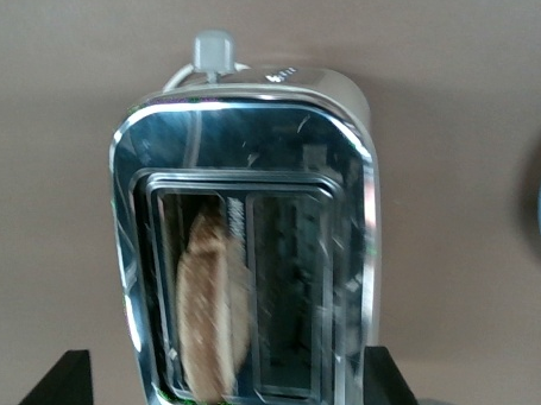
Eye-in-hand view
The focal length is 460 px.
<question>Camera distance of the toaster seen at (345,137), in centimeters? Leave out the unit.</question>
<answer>22.9</answer>
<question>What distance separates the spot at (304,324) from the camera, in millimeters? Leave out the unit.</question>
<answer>285</answer>
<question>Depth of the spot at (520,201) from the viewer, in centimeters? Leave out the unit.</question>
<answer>40.7</answer>
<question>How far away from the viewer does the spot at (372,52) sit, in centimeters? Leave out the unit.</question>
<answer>38.5</answer>
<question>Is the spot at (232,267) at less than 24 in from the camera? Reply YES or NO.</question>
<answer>YES</answer>
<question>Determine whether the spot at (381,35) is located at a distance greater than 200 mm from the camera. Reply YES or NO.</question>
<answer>YES</answer>
